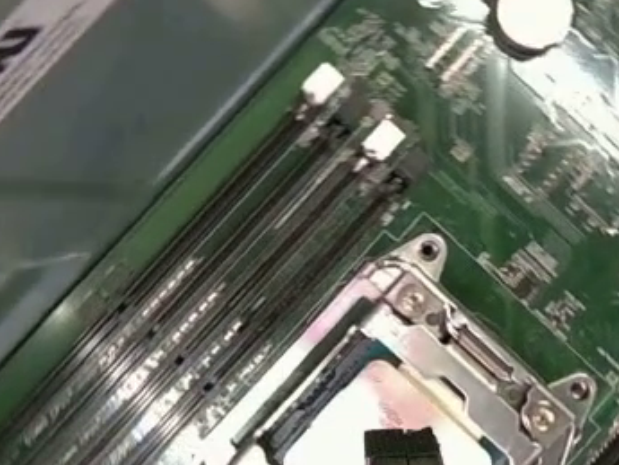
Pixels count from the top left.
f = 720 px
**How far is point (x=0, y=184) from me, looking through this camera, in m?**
The camera is 0.108 metres from point (x=0, y=184).

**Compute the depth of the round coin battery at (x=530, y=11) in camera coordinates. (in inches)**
Depth: 7.2 inches.

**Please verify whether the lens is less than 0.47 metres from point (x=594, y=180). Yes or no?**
Yes.

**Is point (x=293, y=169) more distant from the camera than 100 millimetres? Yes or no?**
Yes.

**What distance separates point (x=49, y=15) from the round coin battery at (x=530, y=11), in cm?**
Around 13.8 centimetres.

